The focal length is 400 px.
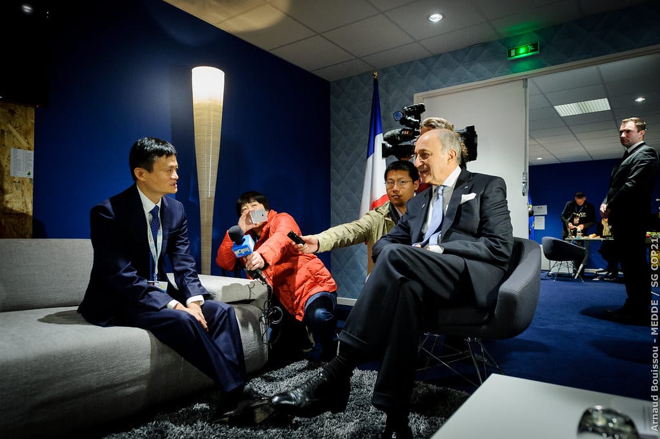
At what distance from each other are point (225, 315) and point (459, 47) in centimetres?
355

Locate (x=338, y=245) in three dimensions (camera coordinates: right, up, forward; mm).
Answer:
(50, -153, 2379)

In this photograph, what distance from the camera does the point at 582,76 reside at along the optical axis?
5.16m

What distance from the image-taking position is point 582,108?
21.5 ft

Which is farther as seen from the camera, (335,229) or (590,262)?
(590,262)

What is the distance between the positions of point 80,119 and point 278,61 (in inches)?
87.6

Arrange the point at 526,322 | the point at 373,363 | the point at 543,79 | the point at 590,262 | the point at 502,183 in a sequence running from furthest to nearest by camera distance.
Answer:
the point at 590,262
the point at 543,79
the point at 373,363
the point at 502,183
the point at 526,322

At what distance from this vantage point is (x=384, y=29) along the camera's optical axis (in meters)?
3.65

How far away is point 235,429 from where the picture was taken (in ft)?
5.09

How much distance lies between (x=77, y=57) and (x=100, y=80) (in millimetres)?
180

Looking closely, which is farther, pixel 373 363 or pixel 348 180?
pixel 348 180

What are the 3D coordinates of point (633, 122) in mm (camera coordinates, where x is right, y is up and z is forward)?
(2714, 866, 3586)

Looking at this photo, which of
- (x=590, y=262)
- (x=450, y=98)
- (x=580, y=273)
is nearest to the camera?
(x=450, y=98)

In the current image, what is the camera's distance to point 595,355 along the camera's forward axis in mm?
2611

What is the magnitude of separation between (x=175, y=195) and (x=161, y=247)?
1310 millimetres

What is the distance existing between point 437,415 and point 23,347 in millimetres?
1564

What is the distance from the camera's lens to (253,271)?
1968 mm

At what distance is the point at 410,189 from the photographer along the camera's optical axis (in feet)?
8.21

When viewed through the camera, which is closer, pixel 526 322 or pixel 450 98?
pixel 526 322

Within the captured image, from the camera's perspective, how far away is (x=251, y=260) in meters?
1.96

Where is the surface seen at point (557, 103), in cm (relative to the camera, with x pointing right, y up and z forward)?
(357, 183, 630)

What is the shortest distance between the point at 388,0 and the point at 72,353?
316cm

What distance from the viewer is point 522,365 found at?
240cm
